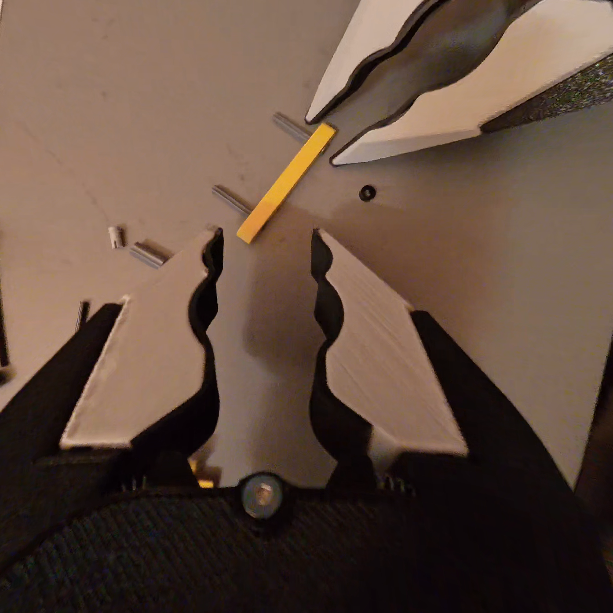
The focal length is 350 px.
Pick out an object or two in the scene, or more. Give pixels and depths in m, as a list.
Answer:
- thin yellow beam (284, 181): 0.164 m

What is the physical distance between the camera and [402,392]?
0.077 m

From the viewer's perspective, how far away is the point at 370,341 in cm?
8.8

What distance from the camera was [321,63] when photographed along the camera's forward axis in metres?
0.175

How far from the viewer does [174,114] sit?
0.531 feet

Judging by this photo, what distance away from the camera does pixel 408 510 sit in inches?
2.19

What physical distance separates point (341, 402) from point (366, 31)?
13.8 centimetres

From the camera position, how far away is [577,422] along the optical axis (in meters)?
0.194

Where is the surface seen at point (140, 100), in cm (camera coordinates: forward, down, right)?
(15.9, -10.3, -8.3)

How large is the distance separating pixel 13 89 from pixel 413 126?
0.188 meters

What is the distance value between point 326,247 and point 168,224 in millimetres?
85

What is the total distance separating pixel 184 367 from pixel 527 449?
6.6cm

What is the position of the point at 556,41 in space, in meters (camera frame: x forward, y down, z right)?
(0.111, -0.083, 0.077)

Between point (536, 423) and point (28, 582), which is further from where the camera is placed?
point (536, 423)

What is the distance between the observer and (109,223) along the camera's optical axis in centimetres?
15.7

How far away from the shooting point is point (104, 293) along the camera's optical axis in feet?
0.513

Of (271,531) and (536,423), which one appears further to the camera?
(536,423)

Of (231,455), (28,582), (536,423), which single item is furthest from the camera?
(536,423)
